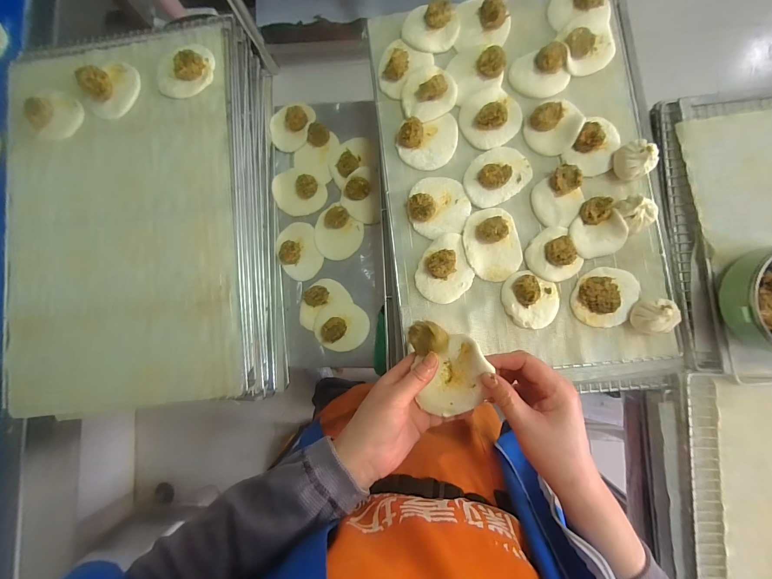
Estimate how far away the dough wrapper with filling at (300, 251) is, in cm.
61.6
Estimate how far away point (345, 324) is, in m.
0.575
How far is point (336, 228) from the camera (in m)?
0.606
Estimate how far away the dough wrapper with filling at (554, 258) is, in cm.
49.0
